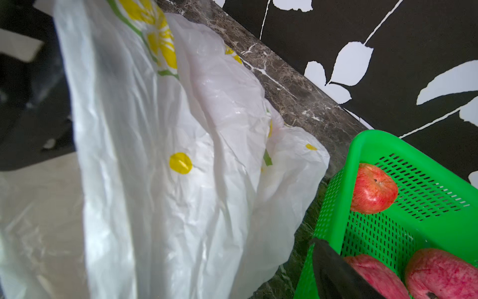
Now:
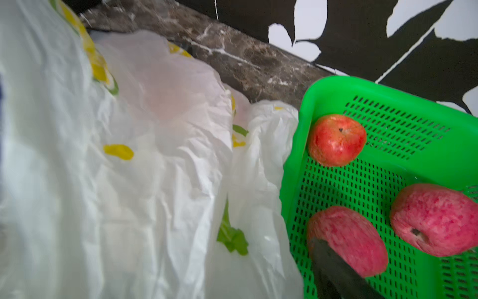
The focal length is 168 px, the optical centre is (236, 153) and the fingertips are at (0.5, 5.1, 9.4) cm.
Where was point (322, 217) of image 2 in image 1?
[355, 264]
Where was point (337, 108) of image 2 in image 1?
[371, 159]
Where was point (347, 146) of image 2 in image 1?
[381, 198]
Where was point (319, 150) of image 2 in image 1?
[353, 195]
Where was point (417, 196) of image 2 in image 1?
[437, 262]
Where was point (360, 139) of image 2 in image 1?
[394, 194]
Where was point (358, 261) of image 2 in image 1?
out of view
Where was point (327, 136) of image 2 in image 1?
[364, 184]
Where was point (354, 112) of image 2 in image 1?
[386, 166]
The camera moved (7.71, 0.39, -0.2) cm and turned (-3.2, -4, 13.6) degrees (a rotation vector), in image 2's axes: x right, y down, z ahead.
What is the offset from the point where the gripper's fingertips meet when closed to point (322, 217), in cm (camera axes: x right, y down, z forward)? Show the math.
Same point in image 1: (355, 264)
Lens distortion: small
Corrected for the turn = (355, 264) rotated by (3.2, 4, -13.6) degrees = (392, 224)
Disparity in x = 392 - 322 = 70 px
Pixels from centre = 392 - 236 = 156 px
Depth = (focal length · move right - pixels from centre · move ahead) / disparity = (168 · 7.71 - 156 · (-0.2)) / 70 = (1295.28 - (-31.2)) / 70 = 1326.48 / 70 = 18.9 cm
Right of the camera ≈ 9.7 cm
Down from the camera ≈ 6.8 cm
Offset = (right, down, depth) - fingertips = (9.7, 6.8, 18.9) - (0.5, 5.1, 9.4) = (9.2, 1.7, 9.5) cm
Would closing now pinch that exact spot? no
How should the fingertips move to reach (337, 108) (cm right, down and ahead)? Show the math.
Same point in image 1: (371, 159)
Lens distortion: small
Corrected for the turn = (371, 159) rotated by (3.2, 4, -13.6) degrees = (388, 114)
Disparity in x = 388 - 337 = 51 px
Pixels from centre = 388 - 236 = 152 px
Depth = (focal length · move right - pixels from centre · move ahead) / disparity = (168 · 7.71 - 152 · (-0.2)) / 51 = (1295.28 - (-30.4)) / 51 = 1325.68 / 51 = 26.0 cm
Right of the camera ≈ 15.7 cm
Down from the camera ≈ -6.5 cm
Offset = (right, down, depth) - fingertips = (15.7, -6.5, 26.0) - (0.5, 5.1, 9.4) = (15.2, -11.6, 16.6) cm
Would closing now pinch that exact spot? no
